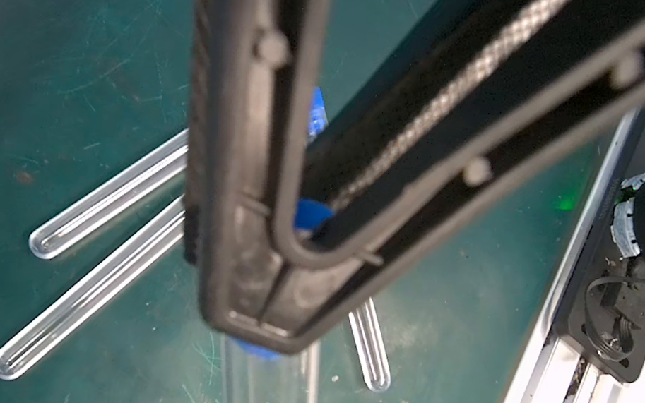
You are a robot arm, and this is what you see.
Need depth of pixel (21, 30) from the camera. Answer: 8.6 inches.
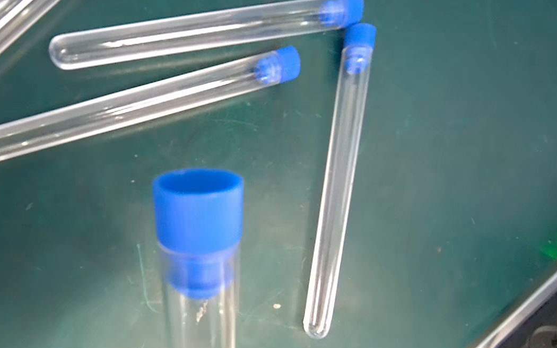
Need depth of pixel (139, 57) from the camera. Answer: 6.7 inches.
